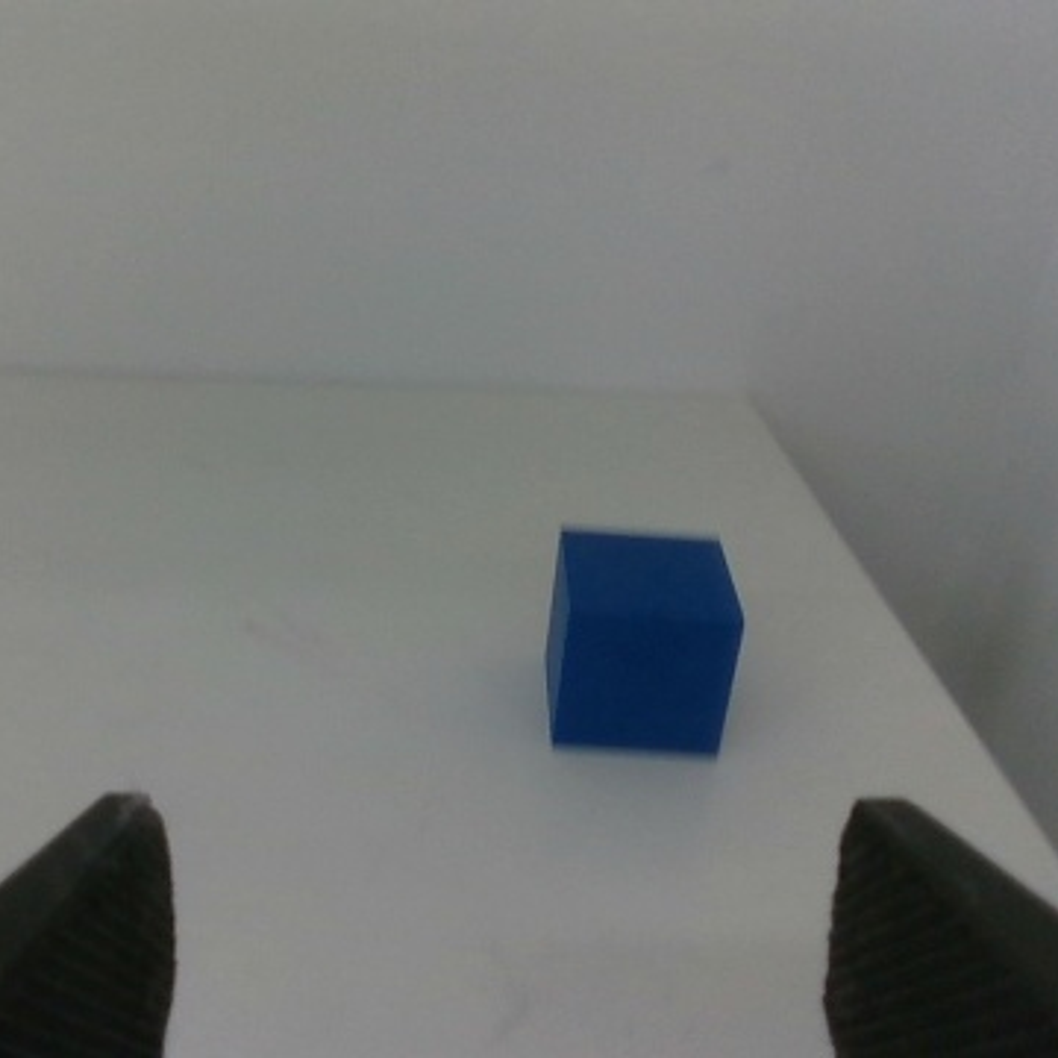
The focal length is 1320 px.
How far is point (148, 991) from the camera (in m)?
0.110
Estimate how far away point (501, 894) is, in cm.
34.0
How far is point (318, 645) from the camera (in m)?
0.437
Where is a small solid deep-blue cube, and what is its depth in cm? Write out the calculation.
Position in the image: (648, 606)
Edge pixels: (637, 747), (651, 536)
Span in the image = sqrt((651 - 637)^2 + (747 - 536)^2) = 211 px
Real span: about 6.4 cm
Depth = focal length * real span / span in the image = 1320 * 6.4 / 211 = 40.0 cm
